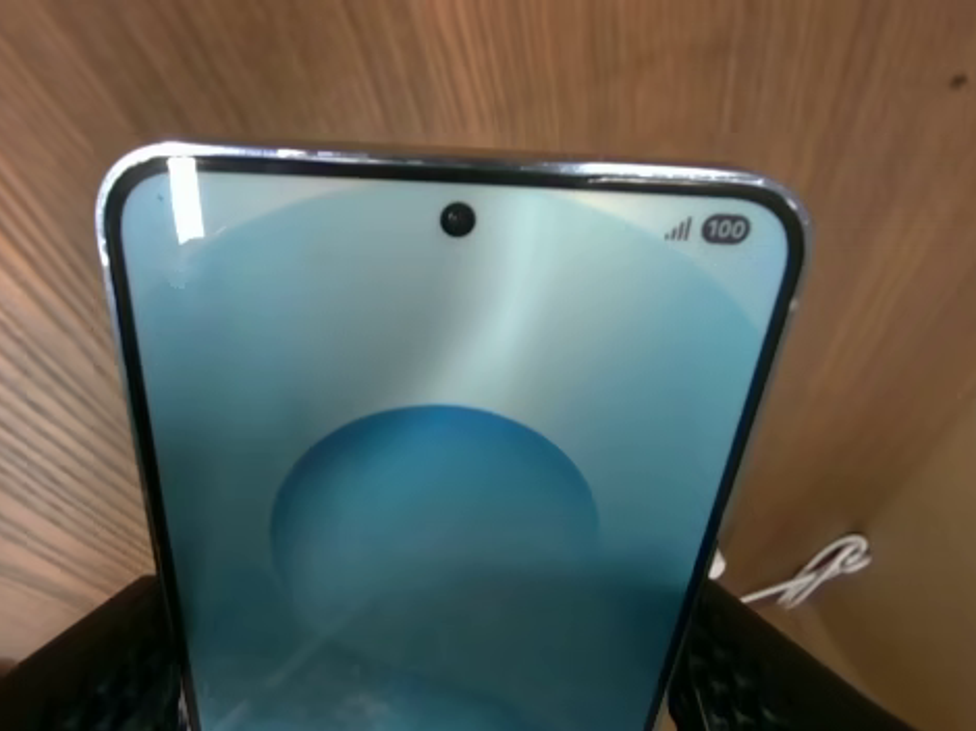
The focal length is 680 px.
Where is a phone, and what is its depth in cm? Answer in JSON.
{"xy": [447, 343], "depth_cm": 7.2}
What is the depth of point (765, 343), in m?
0.07
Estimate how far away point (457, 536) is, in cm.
8.2
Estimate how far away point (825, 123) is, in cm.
26.4
